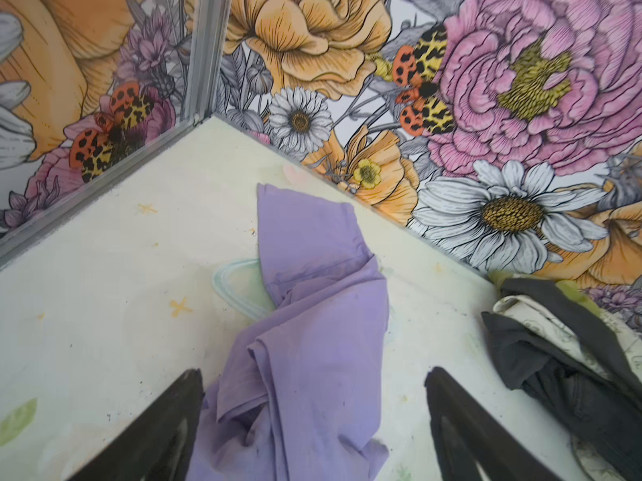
Q1. Camera-to-lavender cloth @ x=315, y=334 range?
A: 248 millimeters B: 140 millimeters
A1. A

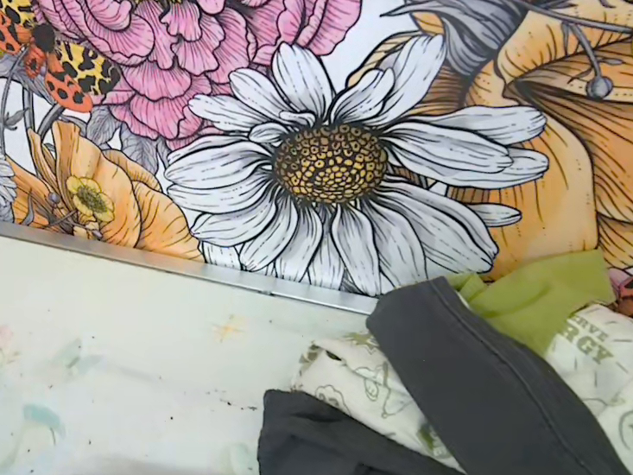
Q2. Camera-to-point x=214, y=83 range?
A: 240 millimeters B: 53 millimeters C: 510 millimeters D: 113 millimeters
A2. C

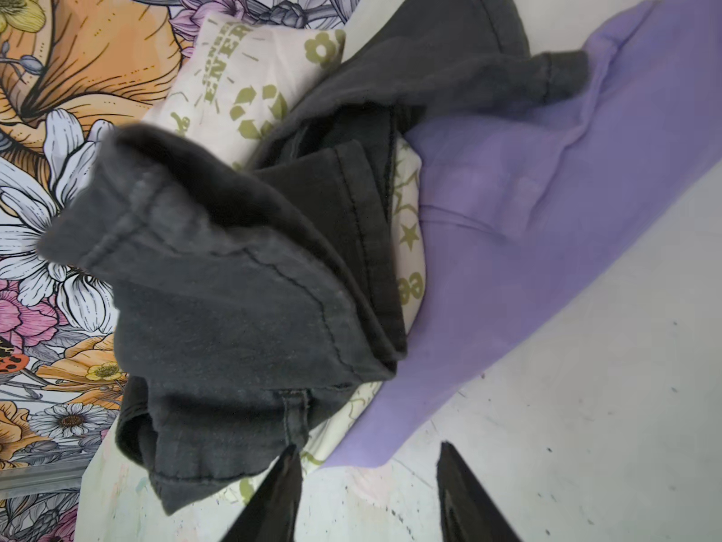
Q3. Camera-to-cloth @ x=553, y=188 range?
A: 63 millimeters B: 33 millimeters C: 119 millimeters
A3. C

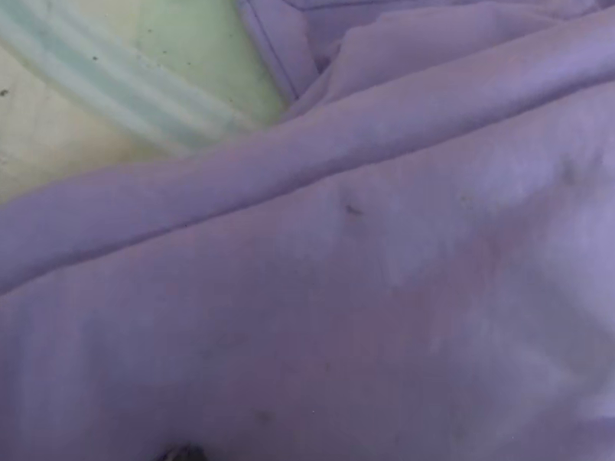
Q4. Camera-to-point x=457, y=127 range?
A: 202 millimeters B: 104 millimeters C: 54 millimeters D: 28 millimeters
A4. B

